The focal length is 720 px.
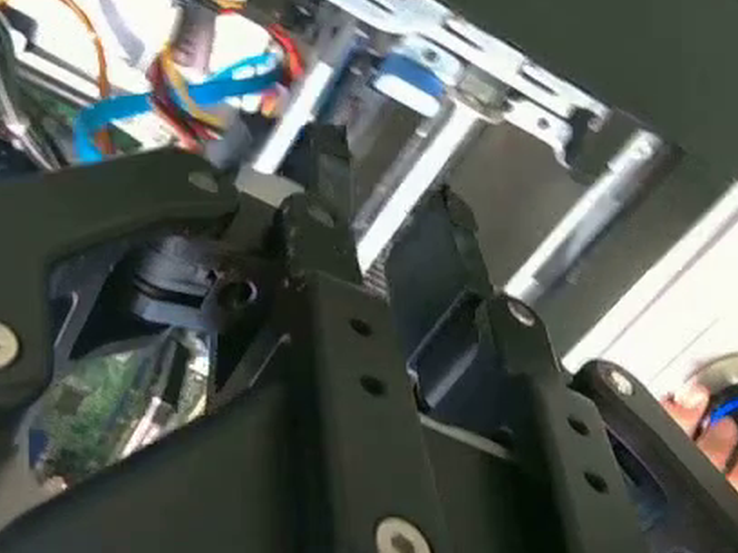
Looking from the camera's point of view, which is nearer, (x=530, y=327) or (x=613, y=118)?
(x=530, y=327)

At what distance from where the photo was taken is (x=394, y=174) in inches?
8.09

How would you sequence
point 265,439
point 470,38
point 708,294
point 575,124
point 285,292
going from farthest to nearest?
point 708,294, point 575,124, point 470,38, point 285,292, point 265,439

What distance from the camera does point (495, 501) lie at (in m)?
0.086

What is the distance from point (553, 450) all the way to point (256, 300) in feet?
0.155

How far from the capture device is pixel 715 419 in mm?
430

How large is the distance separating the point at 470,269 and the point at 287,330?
4.9 cm

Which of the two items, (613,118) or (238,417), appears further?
(613,118)

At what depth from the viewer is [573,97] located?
177 mm

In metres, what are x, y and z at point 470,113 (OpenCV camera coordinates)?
(0.027, -0.044, 0.192)

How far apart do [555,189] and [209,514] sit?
6.80 inches

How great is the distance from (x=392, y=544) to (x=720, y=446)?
41.3 cm

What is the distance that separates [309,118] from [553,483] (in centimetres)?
14.1

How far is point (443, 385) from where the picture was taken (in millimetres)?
124

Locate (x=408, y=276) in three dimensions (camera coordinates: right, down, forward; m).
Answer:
(0.008, 0.000, 0.146)

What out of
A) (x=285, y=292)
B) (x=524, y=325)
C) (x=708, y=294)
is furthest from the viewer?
(x=708, y=294)

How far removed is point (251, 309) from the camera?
0.108 meters

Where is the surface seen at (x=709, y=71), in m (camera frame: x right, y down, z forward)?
(0.079, -0.048, 0.168)

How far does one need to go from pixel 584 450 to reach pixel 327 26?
16.8 cm

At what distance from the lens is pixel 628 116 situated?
0.177 m

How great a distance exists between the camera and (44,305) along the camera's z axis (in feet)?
0.238

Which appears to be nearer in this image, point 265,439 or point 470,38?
point 265,439

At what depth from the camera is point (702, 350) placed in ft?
1.474
